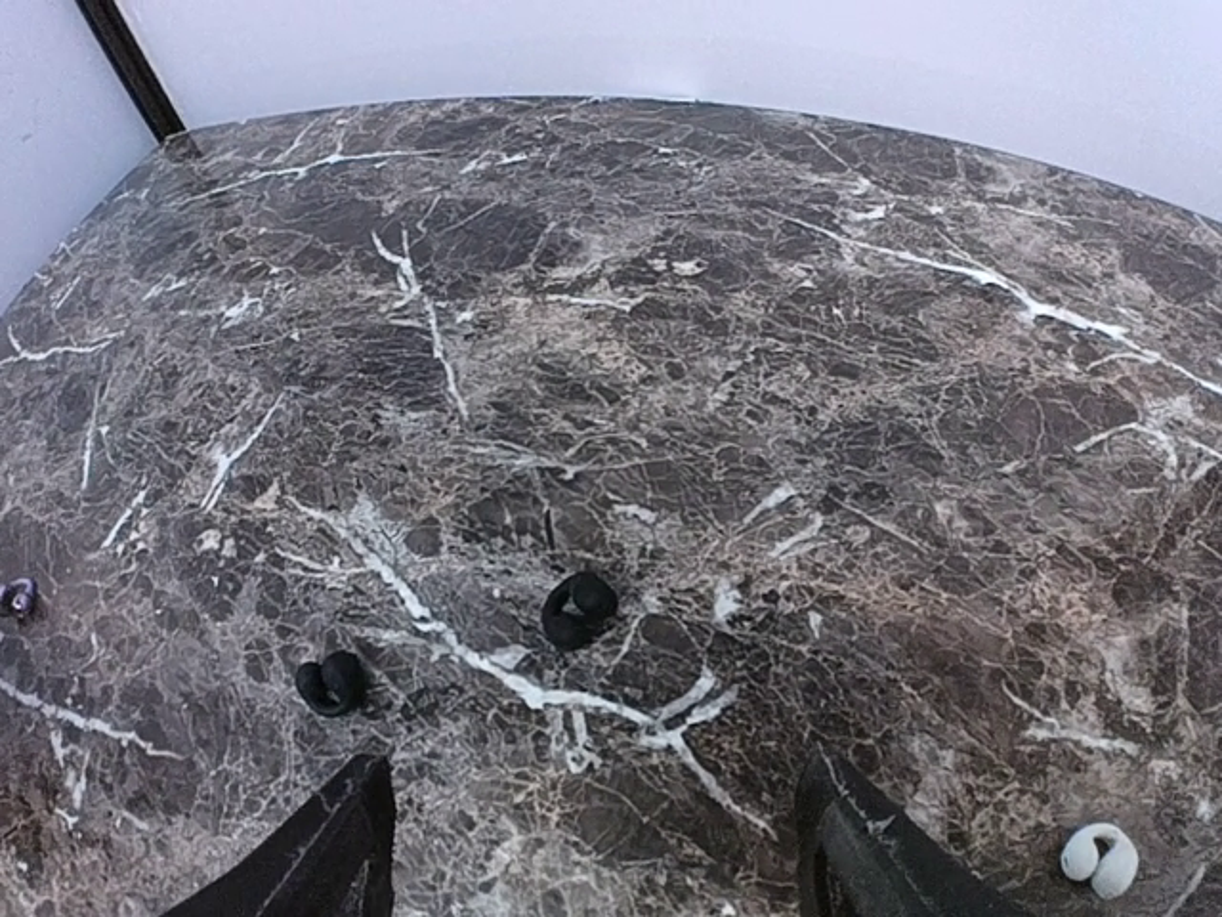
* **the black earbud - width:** 2.7 cm
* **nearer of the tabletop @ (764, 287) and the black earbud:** the black earbud
